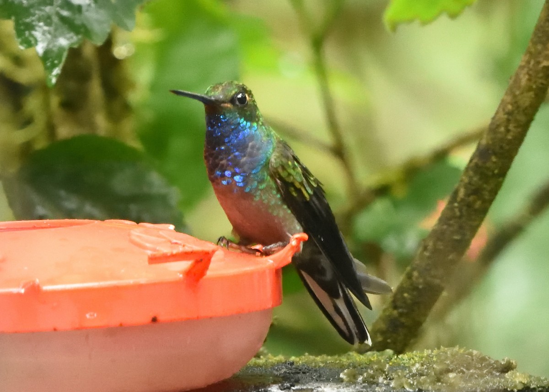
From where the picture was taken, the hummingbird is about 13.1 inches away.
To grasp the hummingbird, the gripper must open about 1.5 inches.
